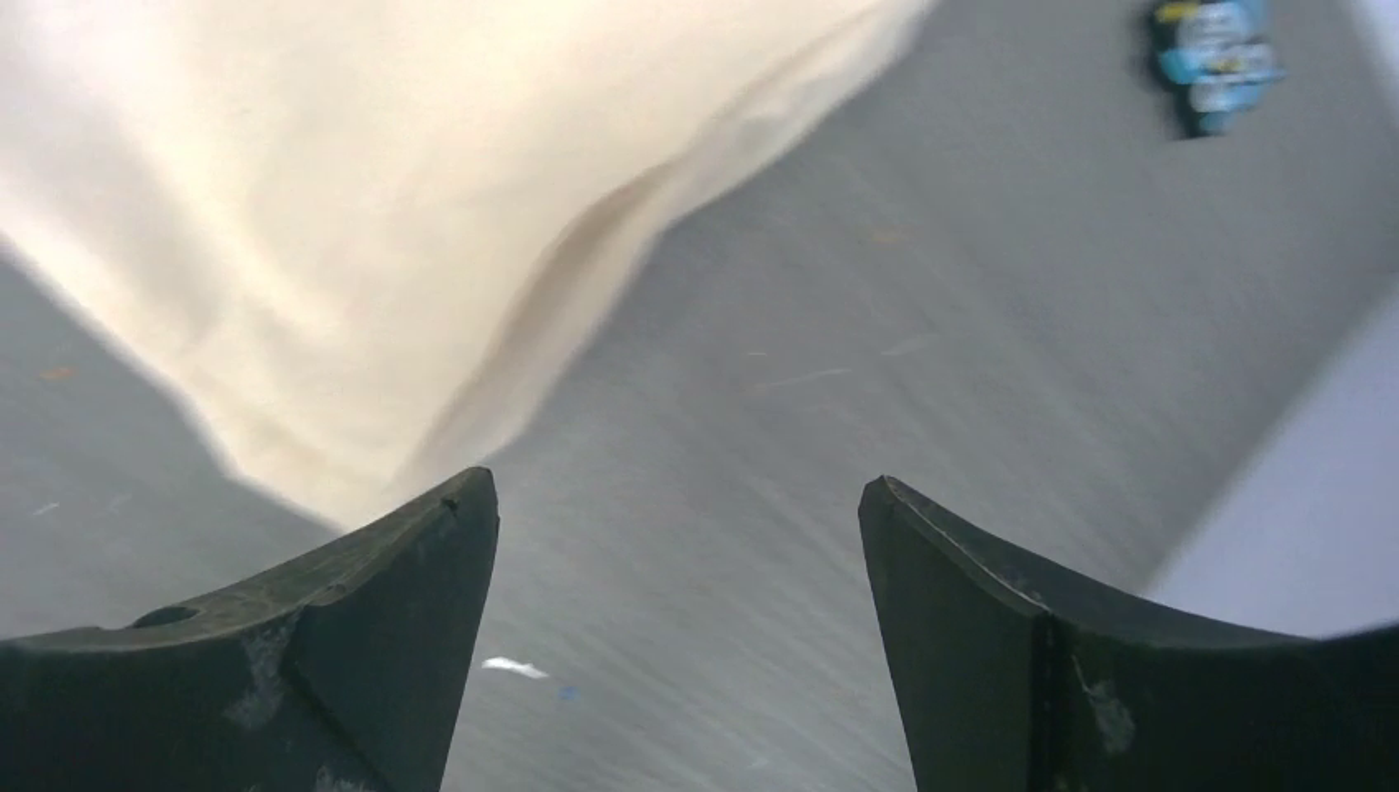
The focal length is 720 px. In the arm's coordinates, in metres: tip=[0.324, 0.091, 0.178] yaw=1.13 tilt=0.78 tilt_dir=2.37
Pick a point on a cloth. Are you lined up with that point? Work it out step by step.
Cloth: pixel (342, 197)
Spot straight below the gripper: (564, 393)
Offset right in the image ≈ -0.081 m
Offset up in the image ≈ 0.077 m
Image right, in the arm's axes = (cos(yaw), sin(yaw)) = (cos(1.13), sin(1.13)) = (0.427, 0.904)
Image up, in the arm's axes = (-sin(yaw), cos(yaw)) = (-0.904, 0.427)
Move = offset right * image right + offset up * image up = -0.081 * (0.427, 0.904) + 0.077 * (-0.904, 0.427) = (-0.104, -0.040) m
Target = tip + move = (0.324, 0.091) + (-0.104, -0.040) = (0.220, 0.051) m
Distance to move = sqrt((-0.104)^2 + (-0.040)^2) = 0.111 m
Lined up (within 0.02 m)? 0.111 >= 0.02, so no
